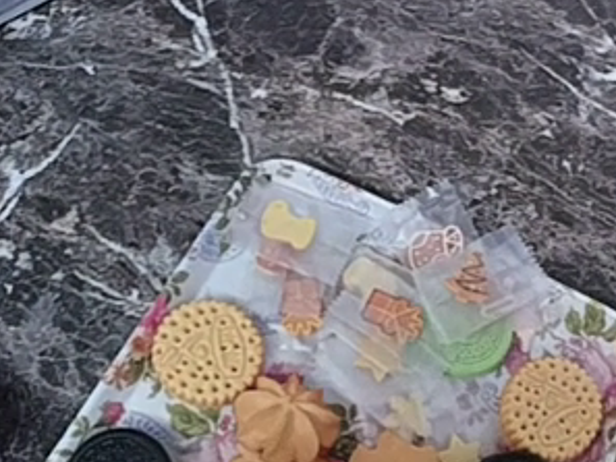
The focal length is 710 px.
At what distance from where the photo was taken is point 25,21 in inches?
15.91

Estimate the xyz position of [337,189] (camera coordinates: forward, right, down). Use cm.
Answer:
(33.8, 1.4, -2.0)

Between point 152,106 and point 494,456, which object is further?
point 152,106

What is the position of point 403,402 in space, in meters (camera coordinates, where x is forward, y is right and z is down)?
(0.297, 0.042, 0.073)

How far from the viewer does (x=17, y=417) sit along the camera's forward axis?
0.291m

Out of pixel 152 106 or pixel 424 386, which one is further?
pixel 152 106

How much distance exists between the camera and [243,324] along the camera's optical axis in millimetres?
304

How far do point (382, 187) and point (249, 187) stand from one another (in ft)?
0.225

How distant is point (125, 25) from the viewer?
405mm

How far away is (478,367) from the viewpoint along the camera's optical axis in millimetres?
305

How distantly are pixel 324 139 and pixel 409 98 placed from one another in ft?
0.185

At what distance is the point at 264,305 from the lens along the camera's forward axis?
0.317 metres

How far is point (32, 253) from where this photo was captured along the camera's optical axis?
330 millimetres

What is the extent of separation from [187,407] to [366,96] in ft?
0.633

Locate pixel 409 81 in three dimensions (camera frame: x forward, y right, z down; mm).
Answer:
(393, 59, -83)

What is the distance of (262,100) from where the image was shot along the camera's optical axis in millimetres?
381

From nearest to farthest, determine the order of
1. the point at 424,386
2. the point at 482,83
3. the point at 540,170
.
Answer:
the point at 424,386
the point at 540,170
the point at 482,83

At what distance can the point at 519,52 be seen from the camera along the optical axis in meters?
0.409

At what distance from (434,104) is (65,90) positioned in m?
0.207

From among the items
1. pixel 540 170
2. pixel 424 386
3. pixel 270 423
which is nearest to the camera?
pixel 270 423

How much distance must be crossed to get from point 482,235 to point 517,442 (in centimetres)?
10.6

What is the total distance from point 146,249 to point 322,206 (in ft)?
0.285

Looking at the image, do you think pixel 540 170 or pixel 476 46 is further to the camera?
pixel 476 46
